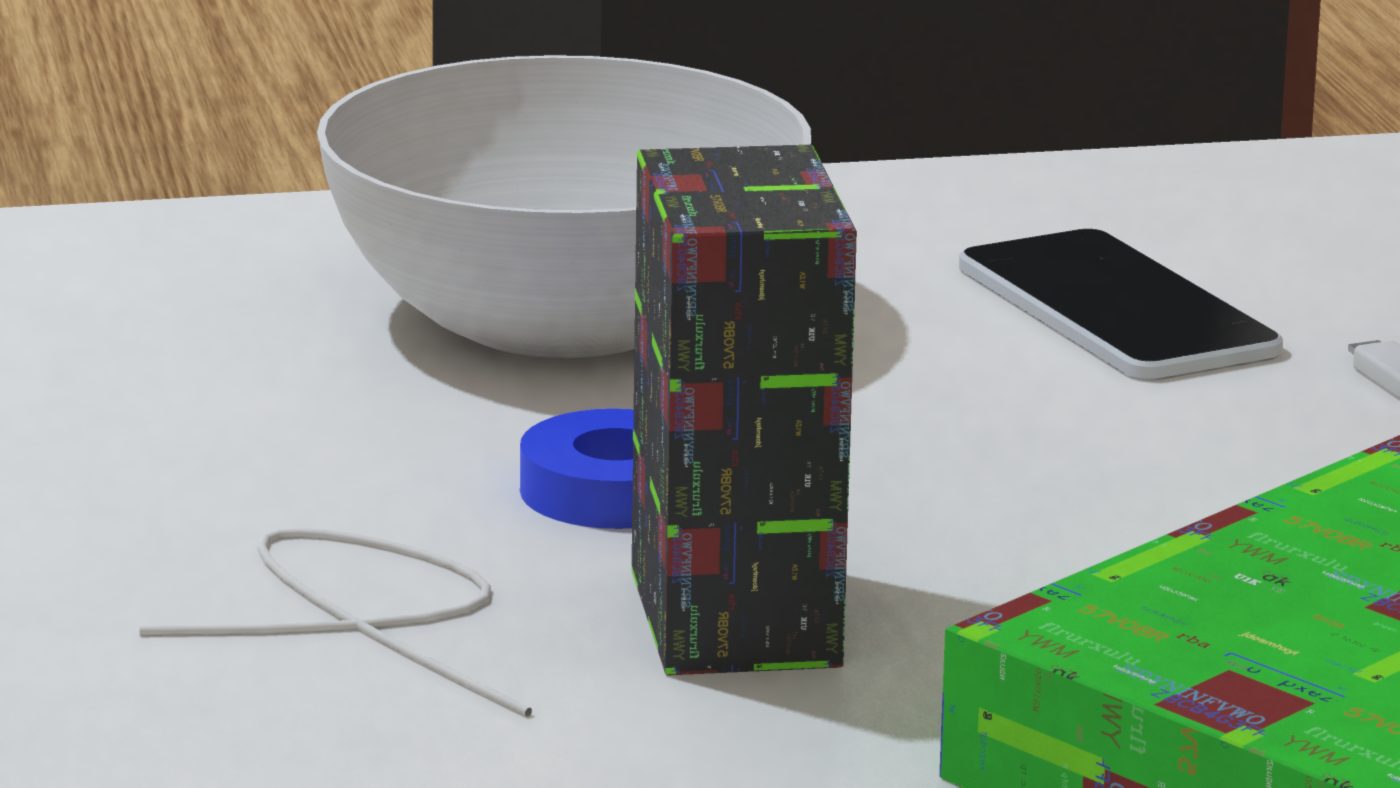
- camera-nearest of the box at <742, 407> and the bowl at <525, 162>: box
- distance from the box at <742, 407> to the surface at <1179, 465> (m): 0.28
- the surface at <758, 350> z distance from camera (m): 1.64
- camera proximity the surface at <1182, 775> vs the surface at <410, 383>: surface at <1182, 775>
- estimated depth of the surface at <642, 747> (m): 1.63
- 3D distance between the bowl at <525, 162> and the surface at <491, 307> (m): 0.16
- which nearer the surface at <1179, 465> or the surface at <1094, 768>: surface at <1094, 768>
